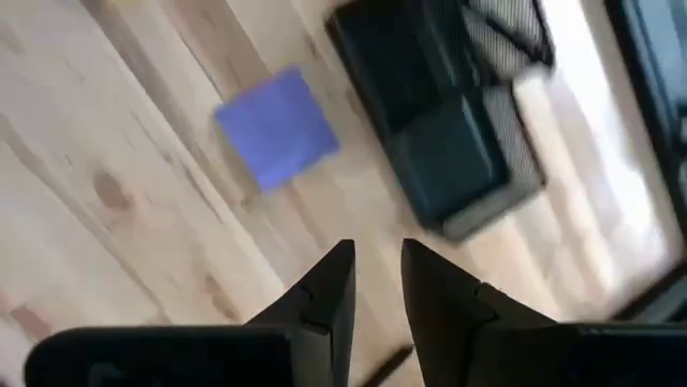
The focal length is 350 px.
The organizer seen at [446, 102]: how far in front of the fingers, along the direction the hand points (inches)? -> approx. 9.0 inches
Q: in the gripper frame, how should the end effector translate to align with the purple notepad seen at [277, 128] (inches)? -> left 2.8 inches; up 0.2 inches
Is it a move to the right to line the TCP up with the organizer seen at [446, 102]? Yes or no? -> yes
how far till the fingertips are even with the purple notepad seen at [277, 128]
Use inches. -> approx. 7.5 inches
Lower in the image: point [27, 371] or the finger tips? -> point [27, 371]
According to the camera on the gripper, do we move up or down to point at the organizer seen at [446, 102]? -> up
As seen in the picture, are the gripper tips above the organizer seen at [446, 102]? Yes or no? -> no
